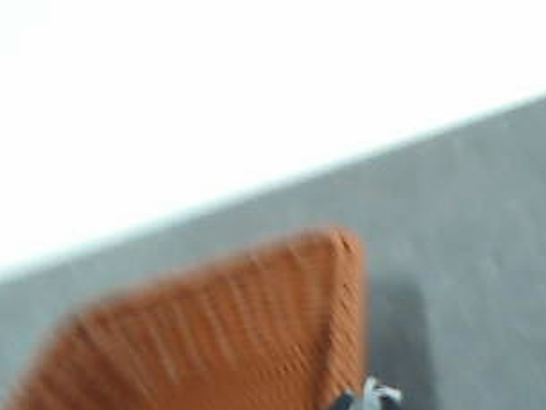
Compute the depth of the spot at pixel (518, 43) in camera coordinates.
71.8cm

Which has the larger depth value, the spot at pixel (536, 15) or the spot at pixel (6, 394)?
the spot at pixel (536, 15)

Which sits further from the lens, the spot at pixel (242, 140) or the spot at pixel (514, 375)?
the spot at pixel (242, 140)

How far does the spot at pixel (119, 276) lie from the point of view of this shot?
72.8cm

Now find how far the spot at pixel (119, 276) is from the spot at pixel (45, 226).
13.9cm

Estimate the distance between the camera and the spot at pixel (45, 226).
82.8cm

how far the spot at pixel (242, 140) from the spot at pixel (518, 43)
26.9cm

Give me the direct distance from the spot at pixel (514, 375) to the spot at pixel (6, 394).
37.2cm

